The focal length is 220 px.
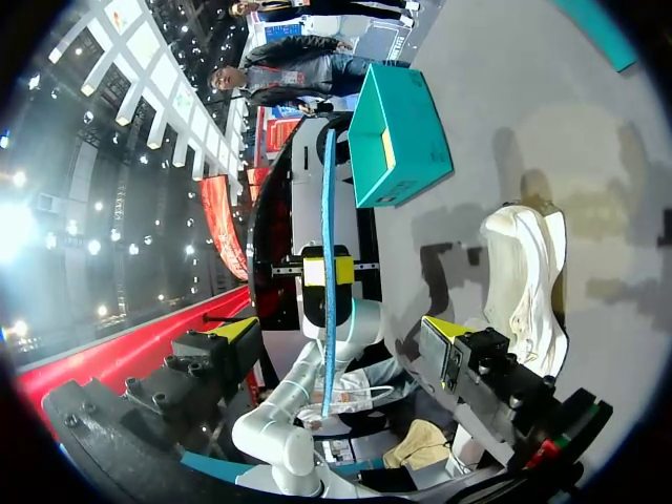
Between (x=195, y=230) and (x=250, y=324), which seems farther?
(x=195, y=230)

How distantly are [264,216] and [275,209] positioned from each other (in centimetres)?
18.0

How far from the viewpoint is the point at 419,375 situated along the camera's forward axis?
61.1 centimetres

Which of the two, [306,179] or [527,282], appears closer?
[527,282]

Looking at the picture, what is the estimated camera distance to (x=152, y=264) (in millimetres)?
4139

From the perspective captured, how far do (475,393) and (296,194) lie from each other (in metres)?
2.75

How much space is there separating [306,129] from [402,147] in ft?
9.11

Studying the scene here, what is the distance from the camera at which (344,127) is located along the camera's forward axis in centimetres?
281.6

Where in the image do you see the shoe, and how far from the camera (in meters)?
(525, 273), 0.180 meters

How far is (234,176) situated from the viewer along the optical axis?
20.930 feet

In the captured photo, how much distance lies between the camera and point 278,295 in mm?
2783

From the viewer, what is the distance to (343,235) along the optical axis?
276.9 centimetres

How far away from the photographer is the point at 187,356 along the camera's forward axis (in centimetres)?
6.0

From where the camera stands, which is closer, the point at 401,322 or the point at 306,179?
the point at 401,322

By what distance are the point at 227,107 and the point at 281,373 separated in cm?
830.1

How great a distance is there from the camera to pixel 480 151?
0.32 meters

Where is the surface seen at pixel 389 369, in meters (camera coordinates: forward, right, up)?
(1.644, 0.409, -1.084)

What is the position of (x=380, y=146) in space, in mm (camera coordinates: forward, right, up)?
(783, 150, 362)
